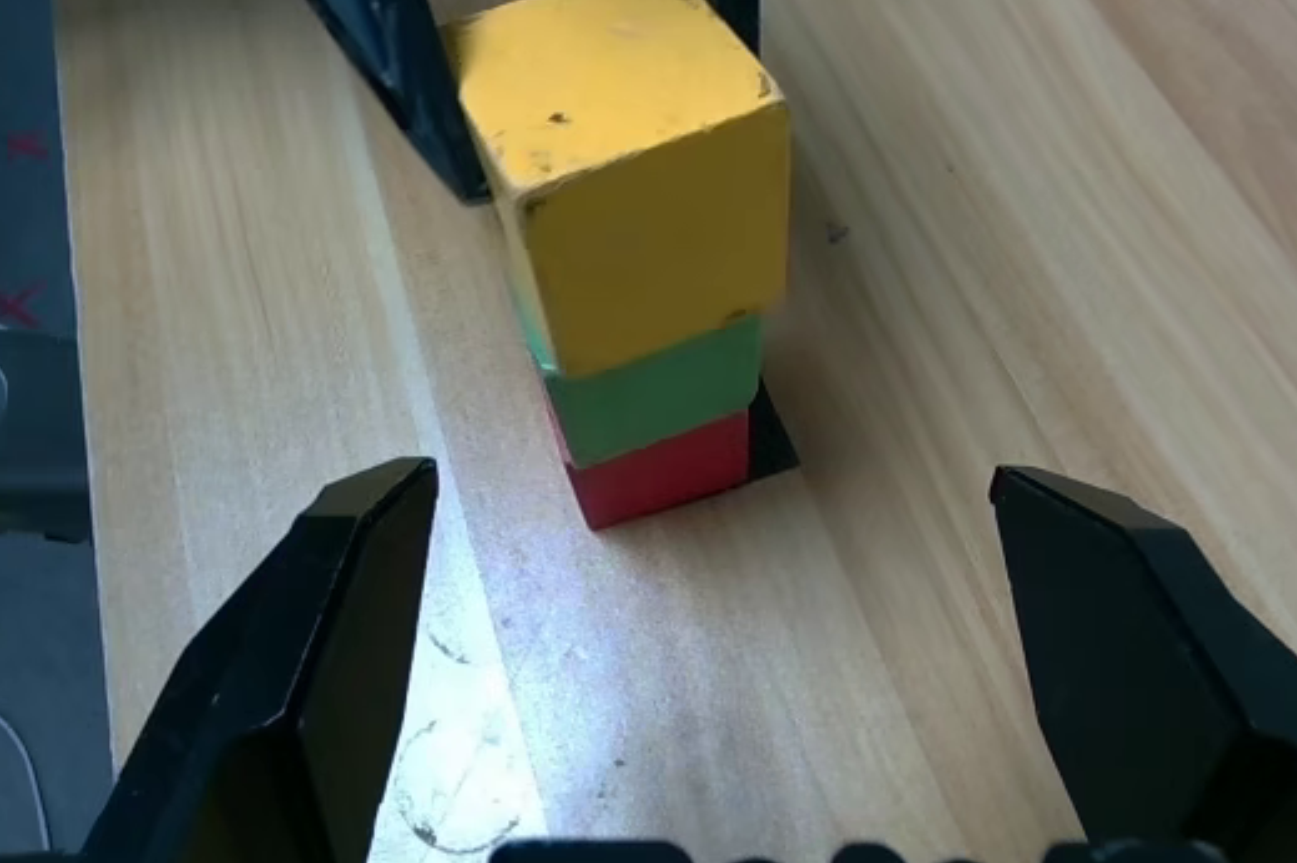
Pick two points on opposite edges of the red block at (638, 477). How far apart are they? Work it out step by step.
True size ≈ 4.0 cm
Endpoints: (573, 491), (746, 454)
Apparent size = √((746 − 573)² + (491 − 454)²) = 177 px
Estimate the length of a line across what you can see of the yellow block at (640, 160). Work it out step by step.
True size ≈ 4.0 cm
Endpoints: (500, 204), (786, 116)
Apparent size = √((786 − 500)² + (204 − 116)²) = 299 px
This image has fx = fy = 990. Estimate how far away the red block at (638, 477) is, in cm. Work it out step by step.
Depth = focal length × true size ÷ apparent size = 990 × 4.0 ÷ 177 = 22.4 cm
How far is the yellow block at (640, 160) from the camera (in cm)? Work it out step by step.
Depth = focal length × true size ÷ apparent size = 990 × 4.0 ÷ 299 = 13.2 cm
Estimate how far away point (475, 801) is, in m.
0.209
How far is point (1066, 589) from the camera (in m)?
0.111
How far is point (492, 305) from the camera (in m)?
0.268
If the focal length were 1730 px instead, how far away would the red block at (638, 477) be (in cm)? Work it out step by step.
Depth = focal length × true size ÷ apparent size = 1730 × 4.0 ÷ 177 = 39.1 cm
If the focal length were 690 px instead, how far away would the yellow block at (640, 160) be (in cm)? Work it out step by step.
Depth = focal length × true size ÷ apparent size = 690 × 4.0 ÷ 299 = 9.2 cm
